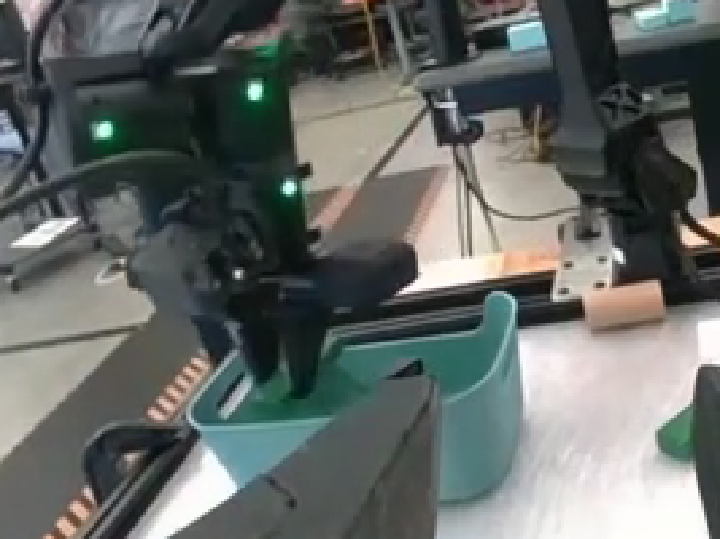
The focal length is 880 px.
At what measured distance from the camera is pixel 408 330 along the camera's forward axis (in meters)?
0.75

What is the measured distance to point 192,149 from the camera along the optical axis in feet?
1.64

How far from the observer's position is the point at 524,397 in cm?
61.5

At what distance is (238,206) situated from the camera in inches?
19.83

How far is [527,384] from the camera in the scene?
0.63 m

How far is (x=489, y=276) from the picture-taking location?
0.81m

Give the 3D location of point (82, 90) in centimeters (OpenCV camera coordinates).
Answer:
(-14.0, -9.3, 47.2)

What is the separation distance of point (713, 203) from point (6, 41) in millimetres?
4043

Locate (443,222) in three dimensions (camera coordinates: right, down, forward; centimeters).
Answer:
(34.7, -19.2, 352.3)

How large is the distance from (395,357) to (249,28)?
10.76 inches

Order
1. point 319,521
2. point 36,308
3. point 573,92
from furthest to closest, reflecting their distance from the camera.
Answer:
1. point 36,308
2. point 573,92
3. point 319,521

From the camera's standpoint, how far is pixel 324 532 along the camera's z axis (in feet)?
0.21

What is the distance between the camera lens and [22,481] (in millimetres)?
2682

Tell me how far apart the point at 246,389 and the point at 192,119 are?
0.22 metres

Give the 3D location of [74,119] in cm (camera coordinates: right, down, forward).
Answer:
(-14.4, -7.7, 47.2)

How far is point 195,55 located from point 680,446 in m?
0.35

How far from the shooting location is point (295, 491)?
0.239 ft

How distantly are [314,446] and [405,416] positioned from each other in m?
0.01

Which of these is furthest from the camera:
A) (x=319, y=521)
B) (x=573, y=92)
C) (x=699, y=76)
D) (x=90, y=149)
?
(x=699, y=76)

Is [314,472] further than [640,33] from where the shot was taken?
No

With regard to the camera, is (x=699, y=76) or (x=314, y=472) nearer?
(x=314, y=472)

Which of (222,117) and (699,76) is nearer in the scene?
(222,117)

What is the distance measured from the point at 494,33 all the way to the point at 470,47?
38 millimetres
